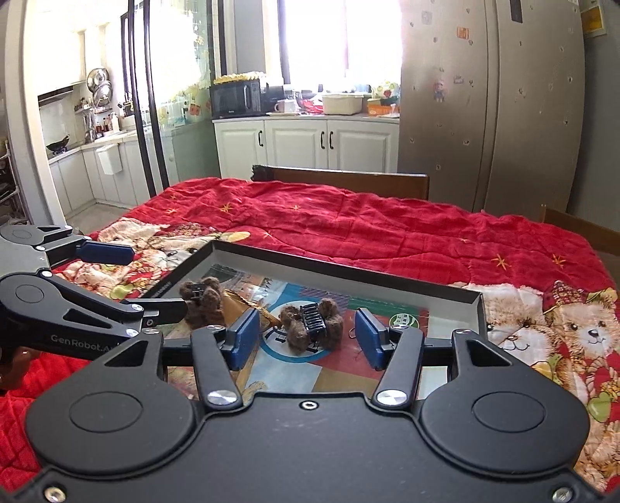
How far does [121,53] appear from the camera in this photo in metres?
2.43

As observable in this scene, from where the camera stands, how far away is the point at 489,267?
1.068 ft

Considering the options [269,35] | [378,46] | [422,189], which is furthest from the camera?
[269,35]

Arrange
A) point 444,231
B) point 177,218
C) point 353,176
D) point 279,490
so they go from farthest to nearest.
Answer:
point 353,176 → point 177,218 → point 444,231 → point 279,490

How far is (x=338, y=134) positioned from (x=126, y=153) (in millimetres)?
1978

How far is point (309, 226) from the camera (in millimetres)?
444

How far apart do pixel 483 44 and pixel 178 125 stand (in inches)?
75.59

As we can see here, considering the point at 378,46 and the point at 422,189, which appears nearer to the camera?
the point at 422,189

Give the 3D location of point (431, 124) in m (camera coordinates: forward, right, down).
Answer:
(1.095, 0.535, -0.517)

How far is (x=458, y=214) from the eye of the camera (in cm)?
45.1

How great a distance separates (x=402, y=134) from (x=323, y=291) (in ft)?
3.60

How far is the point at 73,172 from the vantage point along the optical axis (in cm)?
254.6

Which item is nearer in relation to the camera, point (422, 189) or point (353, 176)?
point (422, 189)

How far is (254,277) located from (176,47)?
6.984 feet

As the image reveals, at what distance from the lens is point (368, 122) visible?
5.035ft

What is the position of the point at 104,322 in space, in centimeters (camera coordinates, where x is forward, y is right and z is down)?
(11.4, -10.2, 4.0)

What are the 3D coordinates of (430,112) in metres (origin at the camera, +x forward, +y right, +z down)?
(1.071, 0.526, -0.563)

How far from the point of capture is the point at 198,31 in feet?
5.53

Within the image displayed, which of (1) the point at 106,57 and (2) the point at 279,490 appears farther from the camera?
(1) the point at 106,57

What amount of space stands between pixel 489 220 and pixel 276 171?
1.717ft

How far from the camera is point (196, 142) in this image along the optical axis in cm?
196.8

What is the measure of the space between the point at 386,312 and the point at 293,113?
1.70 meters

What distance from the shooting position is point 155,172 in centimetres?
173.1
